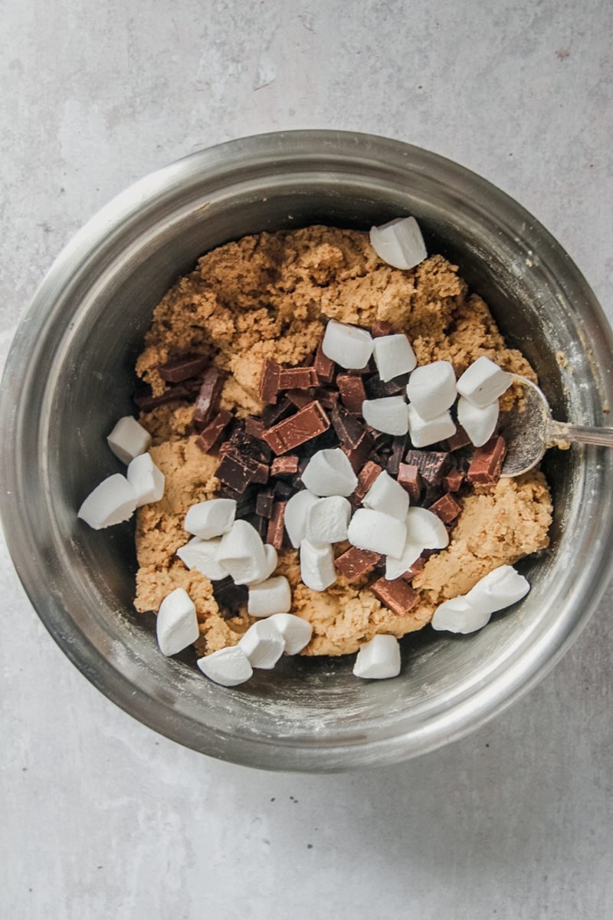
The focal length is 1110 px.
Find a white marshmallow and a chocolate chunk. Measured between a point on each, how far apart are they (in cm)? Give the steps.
White marshmallow: pixel (176, 622), depth ~ 41.6 cm
Chocolate chunk: pixel (297, 428), depth ~ 43.1 cm
Offset across the image ~ 8.6 cm
Depth offset = 43.1 - 41.6 = 1.5 cm
Straight-line distance = sqrt(offset across the image**2 + depth offset**2) = sqrt(8.6**2 + 1.5**2) = 8.7 cm
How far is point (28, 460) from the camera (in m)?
0.403
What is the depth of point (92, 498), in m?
0.424
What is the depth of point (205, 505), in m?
0.429
